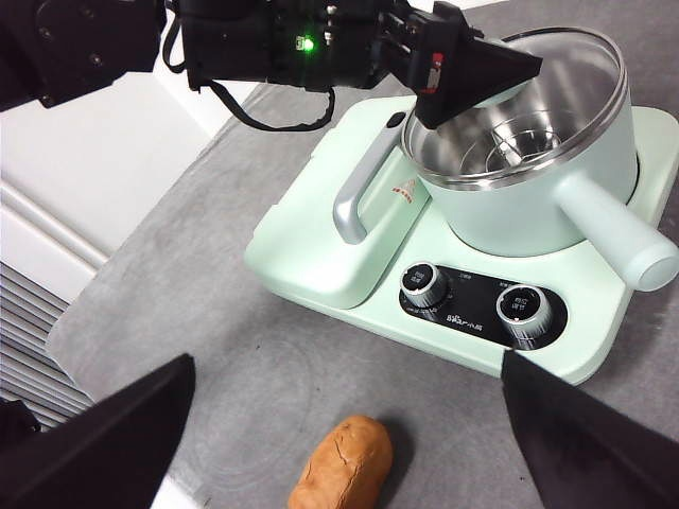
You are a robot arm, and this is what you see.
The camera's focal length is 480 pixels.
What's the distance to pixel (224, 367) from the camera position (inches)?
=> 21
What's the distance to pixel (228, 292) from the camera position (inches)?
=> 25
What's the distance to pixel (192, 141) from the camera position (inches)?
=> 64
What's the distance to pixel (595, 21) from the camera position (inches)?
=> 23
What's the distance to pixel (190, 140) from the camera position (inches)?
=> 64
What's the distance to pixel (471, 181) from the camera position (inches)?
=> 13
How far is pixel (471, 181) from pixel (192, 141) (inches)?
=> 58
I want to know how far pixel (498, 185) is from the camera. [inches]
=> 12
